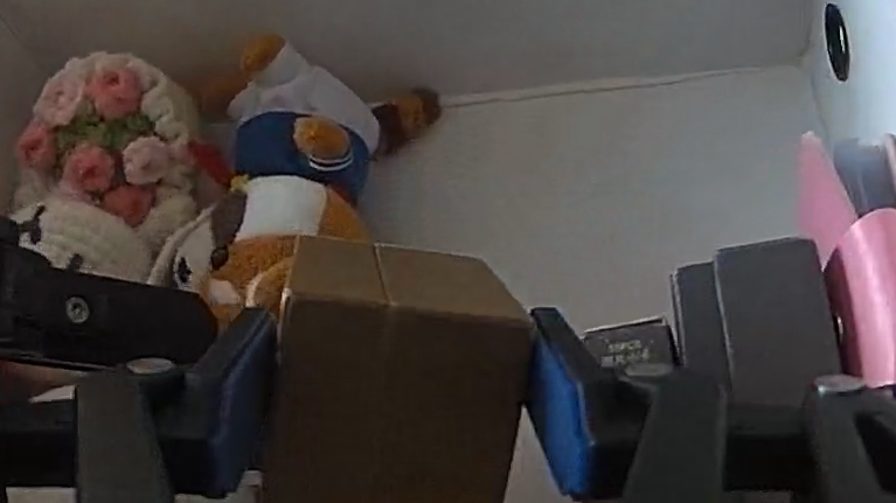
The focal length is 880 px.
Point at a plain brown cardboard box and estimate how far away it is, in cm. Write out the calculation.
Location: (394, 376)
Opposite edges: (273, 388), (523, 407)
Apparent size = √((523 - 273)² + (407 - 388)²) = 251 px
Real size ≈ 3.5 cm
Distance = focal length · real size / apparent size = 880 · 3.5 / 251 = 12.3 cm
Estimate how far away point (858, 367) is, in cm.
16.1
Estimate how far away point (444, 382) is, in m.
0.118
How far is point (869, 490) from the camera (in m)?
0.063
